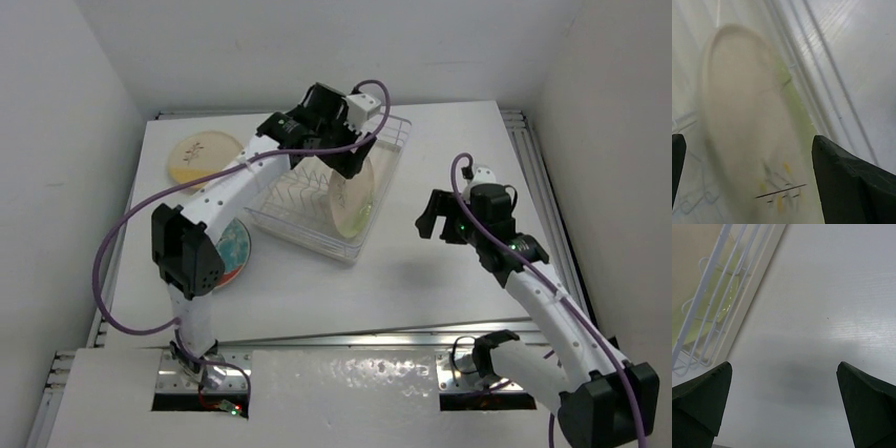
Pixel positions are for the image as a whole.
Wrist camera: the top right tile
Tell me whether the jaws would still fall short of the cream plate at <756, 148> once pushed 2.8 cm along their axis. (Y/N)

N

